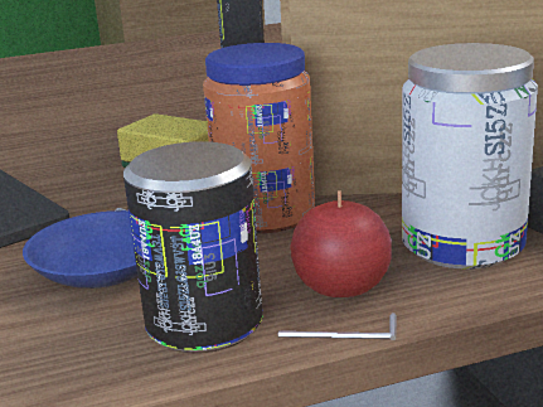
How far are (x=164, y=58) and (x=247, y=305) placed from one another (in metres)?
0.79

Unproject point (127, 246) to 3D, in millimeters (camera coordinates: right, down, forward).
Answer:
(-108, 32, 630)

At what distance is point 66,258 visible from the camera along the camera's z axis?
2.023 ft

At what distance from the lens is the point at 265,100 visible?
603 millimetres

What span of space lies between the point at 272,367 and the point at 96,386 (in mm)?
101

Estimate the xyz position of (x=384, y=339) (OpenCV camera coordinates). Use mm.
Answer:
(68, 81, 501)

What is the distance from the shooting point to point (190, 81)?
109.5 cm

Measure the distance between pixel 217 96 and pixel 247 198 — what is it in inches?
6.10

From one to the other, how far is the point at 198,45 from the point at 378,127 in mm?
659

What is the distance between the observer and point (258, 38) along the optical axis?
77.3cm

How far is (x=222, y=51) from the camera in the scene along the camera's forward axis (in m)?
0.64

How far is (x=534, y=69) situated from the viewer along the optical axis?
2.165ft

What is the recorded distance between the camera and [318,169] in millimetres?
705

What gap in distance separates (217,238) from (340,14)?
26.2 centimetres

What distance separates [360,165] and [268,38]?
65.2 cm

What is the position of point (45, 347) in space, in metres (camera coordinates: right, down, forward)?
(-0.139, 0.088, 0.516)

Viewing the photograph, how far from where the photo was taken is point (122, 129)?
794mm

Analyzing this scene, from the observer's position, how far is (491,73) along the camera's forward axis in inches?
20.53
